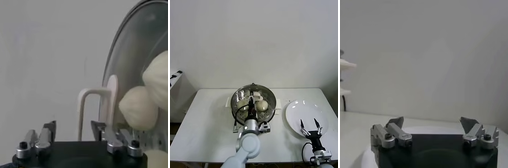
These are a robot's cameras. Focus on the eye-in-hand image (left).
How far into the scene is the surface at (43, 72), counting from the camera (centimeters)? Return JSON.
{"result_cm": 51.2}
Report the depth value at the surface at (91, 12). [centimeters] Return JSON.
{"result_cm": 51.3}
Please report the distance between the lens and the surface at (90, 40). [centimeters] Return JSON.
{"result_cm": 51.9}
